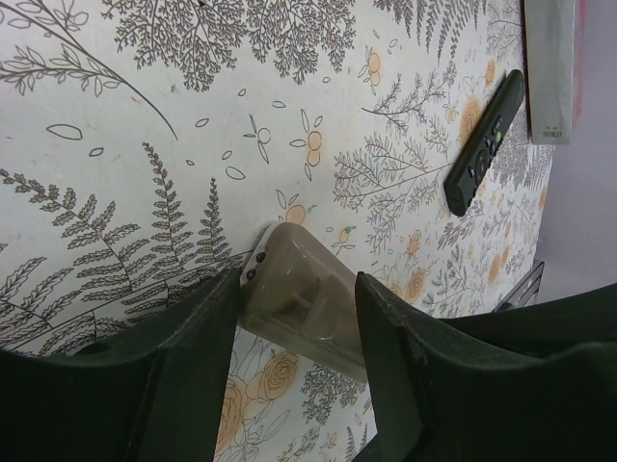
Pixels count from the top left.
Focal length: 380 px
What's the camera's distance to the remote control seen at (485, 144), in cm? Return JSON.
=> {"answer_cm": 31.0}
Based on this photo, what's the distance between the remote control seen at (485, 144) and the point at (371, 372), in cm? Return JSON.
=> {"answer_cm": 25.9}
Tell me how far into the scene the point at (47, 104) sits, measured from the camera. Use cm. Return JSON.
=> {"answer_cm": 9.8}
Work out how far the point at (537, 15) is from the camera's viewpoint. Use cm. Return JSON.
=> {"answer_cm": 34.1}
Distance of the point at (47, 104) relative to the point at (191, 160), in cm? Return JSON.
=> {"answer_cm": 4.5}
